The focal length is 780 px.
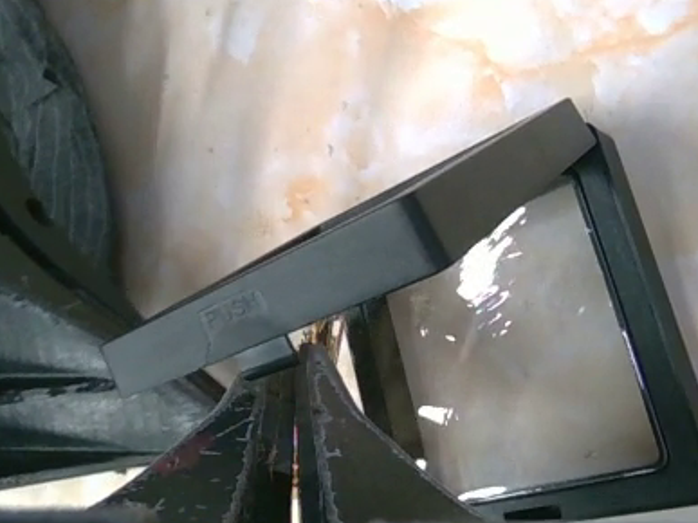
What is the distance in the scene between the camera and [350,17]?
200mm

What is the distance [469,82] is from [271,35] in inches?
2.74

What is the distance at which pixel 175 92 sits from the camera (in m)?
0.25

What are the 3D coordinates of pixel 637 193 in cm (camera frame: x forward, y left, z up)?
(15.0, -5.5, 1.3)

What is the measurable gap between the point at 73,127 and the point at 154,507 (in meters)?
0.21

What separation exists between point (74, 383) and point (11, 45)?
17.8 centimetres

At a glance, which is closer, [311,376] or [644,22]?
[311,376]

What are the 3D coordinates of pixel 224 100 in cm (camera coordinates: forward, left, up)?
(23.1, 3.7, 4.8)

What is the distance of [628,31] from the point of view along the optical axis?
15.3 centimetres

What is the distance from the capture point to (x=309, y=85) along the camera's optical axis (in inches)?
8.19

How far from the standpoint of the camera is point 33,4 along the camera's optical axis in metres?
0.24

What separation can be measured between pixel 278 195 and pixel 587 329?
0.308 feet

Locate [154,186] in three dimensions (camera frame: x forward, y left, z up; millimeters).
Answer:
(252, 64, 24)

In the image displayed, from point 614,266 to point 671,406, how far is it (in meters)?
0.03

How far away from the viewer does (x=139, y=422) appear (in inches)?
7.69

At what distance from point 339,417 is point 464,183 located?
0.115 feet

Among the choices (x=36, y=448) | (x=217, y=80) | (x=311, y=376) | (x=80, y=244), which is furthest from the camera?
(x=80, y=244)

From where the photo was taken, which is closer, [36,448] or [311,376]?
[311,376]

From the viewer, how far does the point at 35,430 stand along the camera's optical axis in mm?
199

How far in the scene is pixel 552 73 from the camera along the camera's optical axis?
163mm

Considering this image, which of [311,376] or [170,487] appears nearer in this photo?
[170,487]

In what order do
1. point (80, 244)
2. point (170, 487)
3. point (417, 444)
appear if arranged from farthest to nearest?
point (80, 244) > point (417, 444) > point (170, 487)

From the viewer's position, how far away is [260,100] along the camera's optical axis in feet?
0.72
